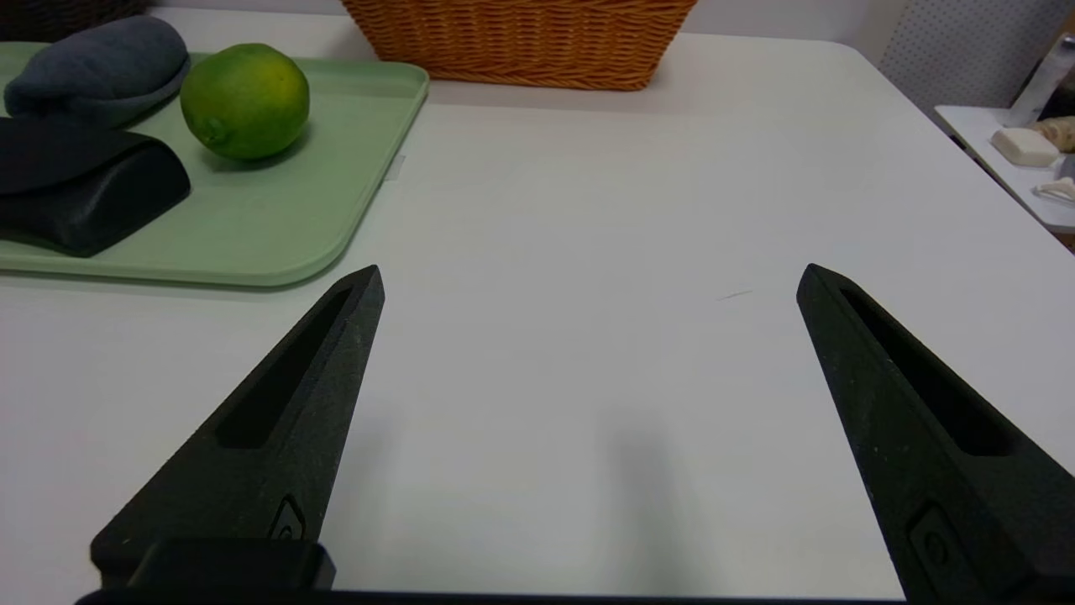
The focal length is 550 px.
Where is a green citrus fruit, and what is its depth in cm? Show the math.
Position in the image: (243, 100)
Opposite edges: (185, 121), (308, 84)
Span in pixels = sqrt((308 - 185)^2 + (121 - 84)^2) = 128 px
Physical span: about 7.1 cm
Distance = focal length * physical span / span in pixels = 550 * 7.1 / 128 = 30.5 cm
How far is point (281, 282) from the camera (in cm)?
26.0
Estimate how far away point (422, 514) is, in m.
0.183
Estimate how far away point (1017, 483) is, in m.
0.067
